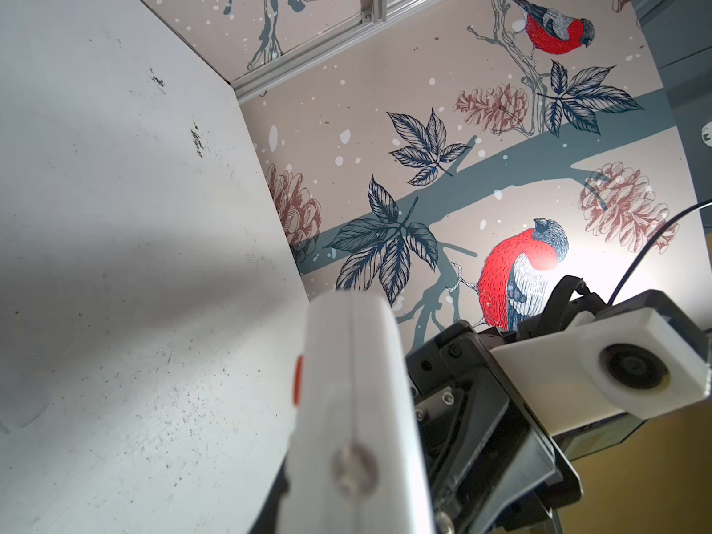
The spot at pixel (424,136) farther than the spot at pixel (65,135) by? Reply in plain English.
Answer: Looks like 0.513 metres.
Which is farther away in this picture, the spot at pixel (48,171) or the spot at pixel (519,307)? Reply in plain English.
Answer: The more distant is the spot at pixel (519,307).
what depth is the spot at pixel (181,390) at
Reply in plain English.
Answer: About 0.300 metres from the camera.
